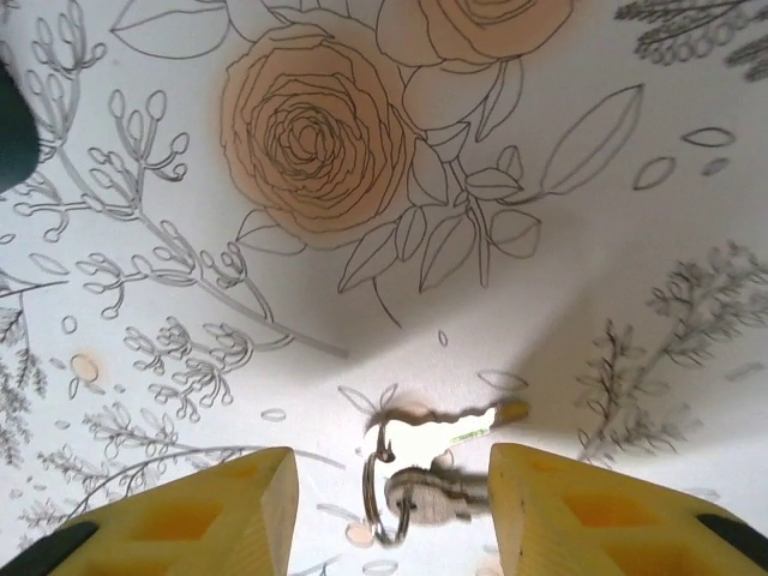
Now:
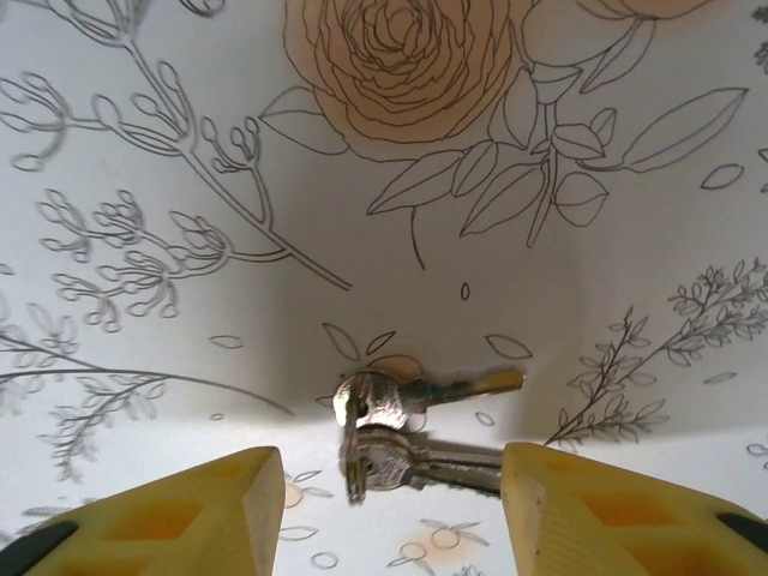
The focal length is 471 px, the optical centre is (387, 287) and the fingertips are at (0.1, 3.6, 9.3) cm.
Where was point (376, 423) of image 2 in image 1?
[408, 467]
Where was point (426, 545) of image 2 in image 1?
[495, 569]
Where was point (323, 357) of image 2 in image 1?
[347, 415]
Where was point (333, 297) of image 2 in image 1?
[337, 364]
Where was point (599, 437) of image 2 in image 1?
[629, 451]
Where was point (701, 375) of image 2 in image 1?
[720, 372]
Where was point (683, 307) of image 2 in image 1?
[667, 309]
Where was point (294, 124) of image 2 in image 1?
[261, 238]
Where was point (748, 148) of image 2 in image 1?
[668, 138]
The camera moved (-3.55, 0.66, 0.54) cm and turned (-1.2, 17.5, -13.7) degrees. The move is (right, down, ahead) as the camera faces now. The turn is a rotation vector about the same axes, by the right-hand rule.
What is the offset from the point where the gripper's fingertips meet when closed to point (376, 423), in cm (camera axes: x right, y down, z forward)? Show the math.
Match in image 1: (408, 467)
Lens distortion: small
Without the rotation = (408, 467) rotated by (1.2, -17.5, 13.7) degrees = (218, 446)
Disparity in x = 218 − 376 = -158 px
Pixels from centre = 218 − 387 = -169 px
Depth = (focal length × move right − pixels from centre × move ahead) / disparity = (471 × (-3.55) − (-169) × 0.54) / (-158) = (-1672.05 − (-91.26)) / (-158) = -1580.79 / (-158) = 10.0 cm
Right of the camera = (x − centre x) × depth / focal length = (376 − 387) × 10.0 / 471 = -0.2 cm
Down from the camera = (y − centre y) × depth / focal length = (423 − 287) × 10.0 / 471 = 2.9 cm
Offset = (right, down, depth) − fingertips = (-0.2, 2.9, 10.0) − (0.1, 3.6, 9.3) = (-0.3, -0.7, 0.7) cm
Would closing now pinch that exact spot? maybe
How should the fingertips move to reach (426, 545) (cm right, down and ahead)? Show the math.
Match in image 1: (495, 569)
Lens distortion: small
Without the rotation = (495, 569) rotated by (1.2, -17.5, 13.7) degrees = (283, 556)
Disparity in x = 283 − 426 = -143 px
Pixels from centre = 283 − 387 = -104 px
Depth = (focal length × move right − pixels from centre × move ahead) / disparity = (471 × (-3.55) − (-104) × 0.54) / (-143) = (-1672.05 − (-56.16)) / (-143) = -1615.89 / (-143) = 11.3 cm
Right of the camera = (x − centre x) × depth / focal length = (426 − 387) × 11.3 / 471 = 0.9 cm
Down from the camera = (y − centre y) × depth / focal length = (545 − 287) × 11.3 / 471 = 6.2 cm
Offset = (right, down, depth) − fingertips = (0.9, 6.2, 11.3) − (0.1, 3.6, 9.3) = (0.8, 2.6, 2.0) cm
Would closing now pinch that exact spot? no
